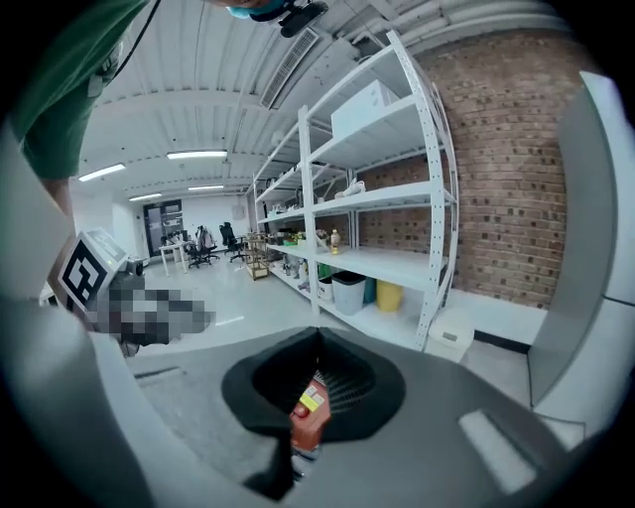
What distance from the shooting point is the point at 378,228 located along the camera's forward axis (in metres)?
1.427

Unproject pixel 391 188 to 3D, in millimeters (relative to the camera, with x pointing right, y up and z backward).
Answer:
(329, 303, -613)

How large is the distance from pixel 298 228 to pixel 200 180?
4501mm

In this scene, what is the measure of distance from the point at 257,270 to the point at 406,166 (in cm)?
255.4

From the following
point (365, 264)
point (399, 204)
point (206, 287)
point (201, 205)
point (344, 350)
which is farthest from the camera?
point (201, 205)

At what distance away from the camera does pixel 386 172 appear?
1.214 metres

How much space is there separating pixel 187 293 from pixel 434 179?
3.095 meters

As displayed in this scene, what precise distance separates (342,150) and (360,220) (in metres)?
0.809

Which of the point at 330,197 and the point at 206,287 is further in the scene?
the point at 206,287

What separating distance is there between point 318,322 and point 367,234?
1017 millimetres

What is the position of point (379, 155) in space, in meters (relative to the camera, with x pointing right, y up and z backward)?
(0.491, 0.811, -1.045)

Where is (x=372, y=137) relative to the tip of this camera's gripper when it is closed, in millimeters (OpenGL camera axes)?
(335, 776, -650)

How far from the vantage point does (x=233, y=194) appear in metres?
5.795

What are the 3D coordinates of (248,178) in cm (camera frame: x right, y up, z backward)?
(-268.7, 289.2, -500.3)

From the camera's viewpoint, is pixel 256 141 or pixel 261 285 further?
pixel 256 141

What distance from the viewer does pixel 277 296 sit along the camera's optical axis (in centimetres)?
185.2

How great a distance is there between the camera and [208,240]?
3.748m

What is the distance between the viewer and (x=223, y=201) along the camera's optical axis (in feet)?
18.407

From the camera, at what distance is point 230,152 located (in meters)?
2.905

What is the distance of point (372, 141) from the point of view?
31.81 inches

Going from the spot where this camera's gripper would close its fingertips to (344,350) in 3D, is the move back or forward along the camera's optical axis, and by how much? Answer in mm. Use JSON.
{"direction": "back", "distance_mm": 30}

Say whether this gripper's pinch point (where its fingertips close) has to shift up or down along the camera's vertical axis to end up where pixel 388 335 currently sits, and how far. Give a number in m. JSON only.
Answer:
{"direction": "down", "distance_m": 0.452}

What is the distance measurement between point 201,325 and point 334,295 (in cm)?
136.3

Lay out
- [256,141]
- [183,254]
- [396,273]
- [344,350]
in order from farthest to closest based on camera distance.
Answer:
[183,254]
[256,141]
[396,273]
[344,350]

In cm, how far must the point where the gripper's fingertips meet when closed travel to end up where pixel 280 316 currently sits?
147.6

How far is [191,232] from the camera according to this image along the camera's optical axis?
504.8cm

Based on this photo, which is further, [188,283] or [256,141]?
[256,141]
